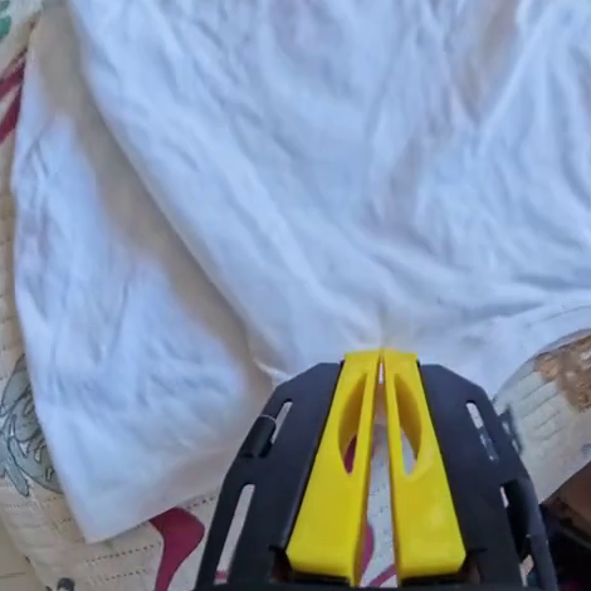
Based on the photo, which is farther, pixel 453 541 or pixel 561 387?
pixel 561 387

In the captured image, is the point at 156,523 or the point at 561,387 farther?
the point at 561,387

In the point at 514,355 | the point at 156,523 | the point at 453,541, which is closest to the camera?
the point at 453,541

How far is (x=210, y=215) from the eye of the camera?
0.164 meters

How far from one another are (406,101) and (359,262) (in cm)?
11.1

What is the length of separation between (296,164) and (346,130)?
0.037m

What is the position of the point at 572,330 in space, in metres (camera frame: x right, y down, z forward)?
(0.204, 0.020, 0.207)

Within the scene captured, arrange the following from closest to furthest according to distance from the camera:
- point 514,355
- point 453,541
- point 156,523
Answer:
point 453,541
point 156,523
point 514,355

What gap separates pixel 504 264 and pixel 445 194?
0.059 meters

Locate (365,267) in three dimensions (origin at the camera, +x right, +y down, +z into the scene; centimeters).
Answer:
(3.5, -1.5, 18.0)

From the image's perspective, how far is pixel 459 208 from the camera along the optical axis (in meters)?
0.194

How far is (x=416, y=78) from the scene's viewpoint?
0.198 meters

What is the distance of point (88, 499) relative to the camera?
142 millimetres

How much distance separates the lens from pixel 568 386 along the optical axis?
207 mm

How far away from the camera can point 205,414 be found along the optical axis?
0.159 metres

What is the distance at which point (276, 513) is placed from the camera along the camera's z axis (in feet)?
0.216

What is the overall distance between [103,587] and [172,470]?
0.305ft

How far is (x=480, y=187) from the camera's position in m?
0.199

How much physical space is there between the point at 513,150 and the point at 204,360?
0.238 meters

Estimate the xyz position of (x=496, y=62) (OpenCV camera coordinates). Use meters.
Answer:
(0.138, -0.185, 0.209)

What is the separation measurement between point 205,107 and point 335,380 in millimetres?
159

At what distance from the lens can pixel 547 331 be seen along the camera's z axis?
0.202 metres

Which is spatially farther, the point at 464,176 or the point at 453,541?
the point at 464,176
